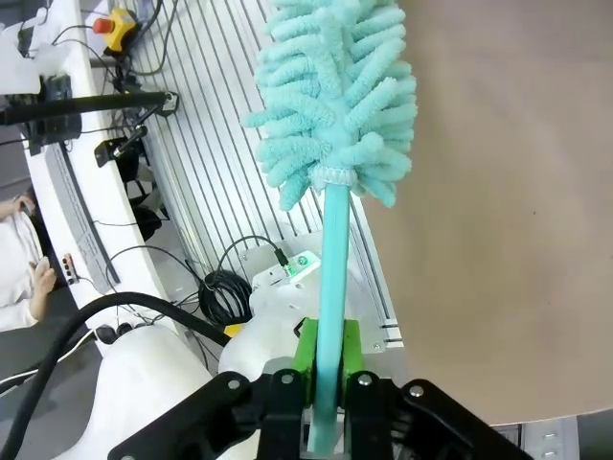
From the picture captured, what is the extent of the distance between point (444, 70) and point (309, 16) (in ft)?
0.75

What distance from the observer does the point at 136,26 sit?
1.716 ft

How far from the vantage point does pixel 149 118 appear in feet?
2.05

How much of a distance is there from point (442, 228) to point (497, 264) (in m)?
0.07

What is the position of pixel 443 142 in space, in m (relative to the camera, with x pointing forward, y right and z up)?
(0.306, 0.137, 0.094)

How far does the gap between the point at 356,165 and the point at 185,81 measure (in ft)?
1.80

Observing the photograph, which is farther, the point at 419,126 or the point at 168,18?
the point at 168,18

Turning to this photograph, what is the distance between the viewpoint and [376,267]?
0.52 m

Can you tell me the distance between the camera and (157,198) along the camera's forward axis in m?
0.70

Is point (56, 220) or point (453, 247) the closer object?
point (453, 247)

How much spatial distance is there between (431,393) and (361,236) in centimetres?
42.1

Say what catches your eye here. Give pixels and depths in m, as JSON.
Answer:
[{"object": "handle", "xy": [329, 288], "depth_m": 0.123}]

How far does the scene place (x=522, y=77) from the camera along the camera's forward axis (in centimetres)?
24.2

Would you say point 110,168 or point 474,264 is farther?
point 110,168

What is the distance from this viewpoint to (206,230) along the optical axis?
65.7cm

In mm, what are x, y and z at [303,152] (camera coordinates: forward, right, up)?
(118, 1, 30)

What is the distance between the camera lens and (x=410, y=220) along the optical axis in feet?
1.17

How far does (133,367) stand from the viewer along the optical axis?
27.9 centimetres
